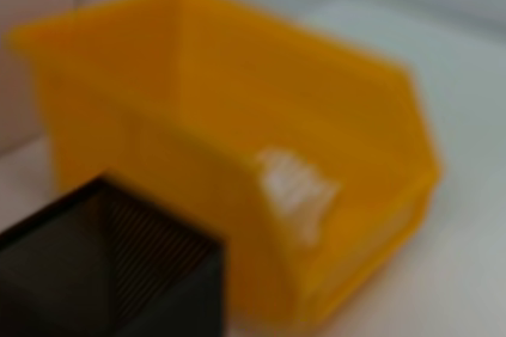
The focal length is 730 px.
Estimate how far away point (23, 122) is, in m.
0.52
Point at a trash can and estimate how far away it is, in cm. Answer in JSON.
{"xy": [101, 244], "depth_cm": 32.8}
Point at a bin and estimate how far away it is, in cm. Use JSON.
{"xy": [168, 85], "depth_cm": 52.9}
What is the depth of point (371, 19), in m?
0.82
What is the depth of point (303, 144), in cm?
47.4
